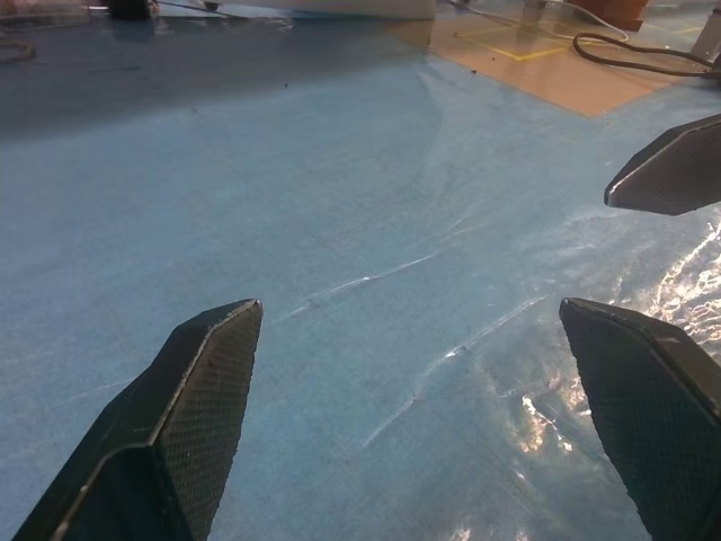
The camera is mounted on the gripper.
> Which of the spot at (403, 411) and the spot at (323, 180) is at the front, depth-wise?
The spot at (403, 411) is closest.
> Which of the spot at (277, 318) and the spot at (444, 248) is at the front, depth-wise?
The spot at (277, 318) is closest.
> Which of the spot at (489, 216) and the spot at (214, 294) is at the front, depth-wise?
The spot at (214, 294) is closest.
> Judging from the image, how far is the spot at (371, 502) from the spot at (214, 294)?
Approximately 118 millimeters.
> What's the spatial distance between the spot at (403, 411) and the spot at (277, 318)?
Somewhere around 72 millimeters.
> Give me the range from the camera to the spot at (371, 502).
147 millimeters from the camera.
